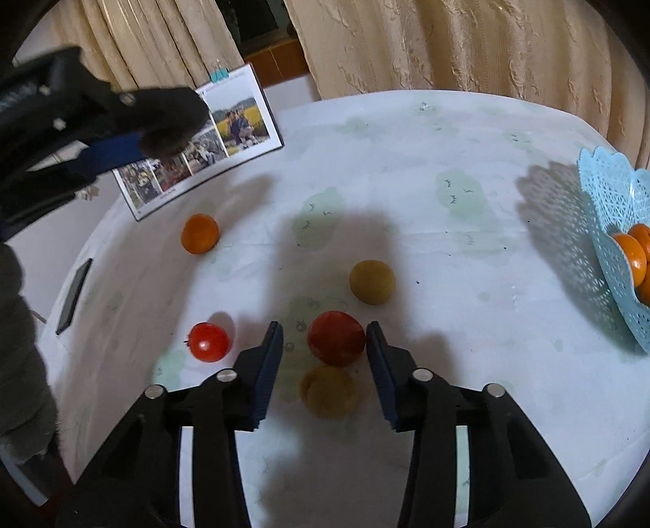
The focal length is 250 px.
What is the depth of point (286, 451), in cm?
10.4
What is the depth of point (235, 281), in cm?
18.9
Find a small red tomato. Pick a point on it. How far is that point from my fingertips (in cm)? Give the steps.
Where the fingertips would meet: at (324, 335), depth ≈ 12.9 cm
Small red tomato: at (335, 336), depth ≈ 11.6 cm
Ahead = object depth − fingertip depth = 11.6 − 12.9 = -1.3 cm
Right of the fingertips ≈ 0.5 cm
Down from the fingertips ≈ -0.3 cm
Total distance = √(ahead² + right² + down²) = √((-1.3)² + 0.5² + (-0.3)²) = 1.4 cm
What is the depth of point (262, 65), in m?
0.511
